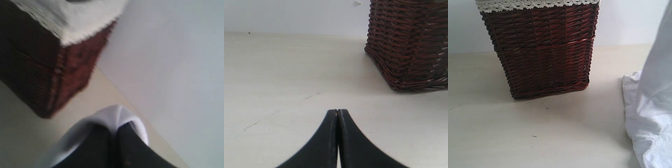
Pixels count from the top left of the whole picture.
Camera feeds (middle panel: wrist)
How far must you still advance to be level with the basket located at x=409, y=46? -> 9.9 inches
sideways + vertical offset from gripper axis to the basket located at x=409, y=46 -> Right 5.9 inches; up 0.2 inches
